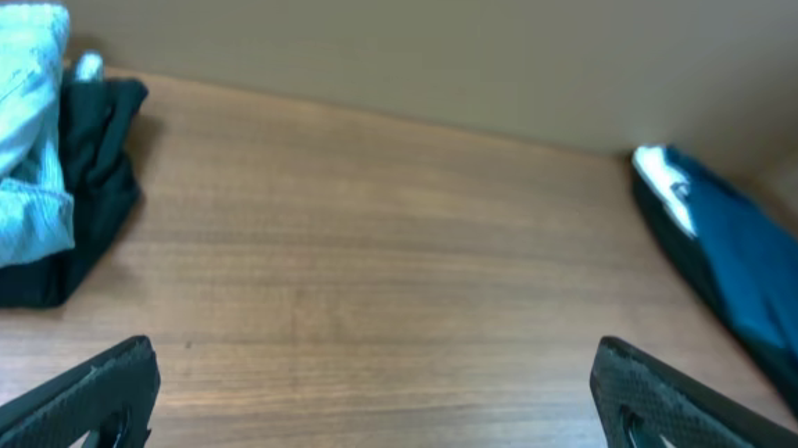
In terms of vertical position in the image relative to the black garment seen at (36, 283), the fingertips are further down.
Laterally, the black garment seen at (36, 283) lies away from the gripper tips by 22.3 centimetres left.
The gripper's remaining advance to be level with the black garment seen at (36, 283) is 16.6 centimetres.
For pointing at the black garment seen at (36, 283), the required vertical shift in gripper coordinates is down.
